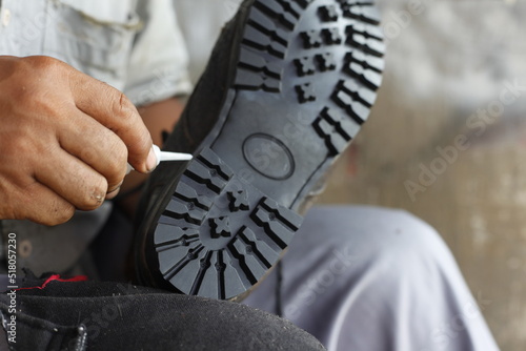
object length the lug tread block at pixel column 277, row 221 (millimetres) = 27
